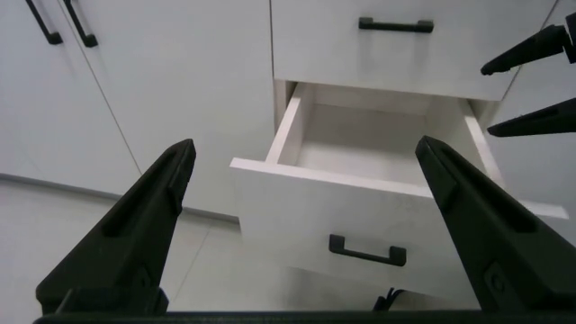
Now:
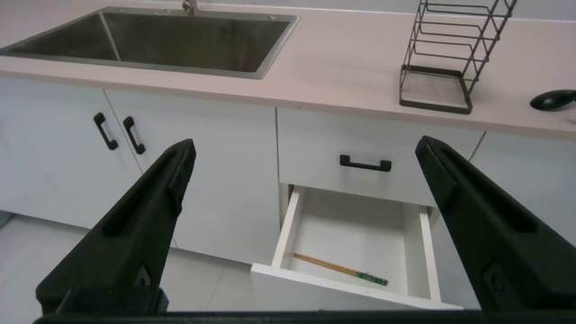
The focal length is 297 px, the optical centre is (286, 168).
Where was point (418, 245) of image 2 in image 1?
[464, 155]
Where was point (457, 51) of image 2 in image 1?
out of view
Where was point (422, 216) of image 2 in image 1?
[468, 119]
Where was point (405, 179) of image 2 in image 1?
[450, 52]
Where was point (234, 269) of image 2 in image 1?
[222, 228]
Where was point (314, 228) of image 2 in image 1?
[320, 154]
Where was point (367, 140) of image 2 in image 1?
out of view
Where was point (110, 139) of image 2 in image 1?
[50, 31]
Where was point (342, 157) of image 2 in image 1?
[362, 19]
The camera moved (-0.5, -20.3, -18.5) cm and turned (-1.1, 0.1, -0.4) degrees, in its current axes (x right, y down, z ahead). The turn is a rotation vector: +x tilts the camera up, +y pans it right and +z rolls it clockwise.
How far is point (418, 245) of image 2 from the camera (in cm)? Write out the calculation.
Same point in image 1: (464, 155)
Lens distortion: small
With the camera's turn undone = (464, 155) rotated by (1.1, -0.1, 0.4) degrees = (464, 151)
Shift in y = 151 - 245 = -94 px
Pixels from centre = 151 - 168 = -17 px
Depth = (focal length * move down - pixels from centre * move ahead) / shift = (297 * (-20.3) - (-17) * (-18.5)) / (-94) = (-6029.1 - 314.5) / (-94) = -6343.6 / (-94) = 67.5 cm
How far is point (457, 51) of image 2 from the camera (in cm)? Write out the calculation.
Same point in image 1: out of view, so can't triangulate
Estimated depth ≈ 71.1 cm
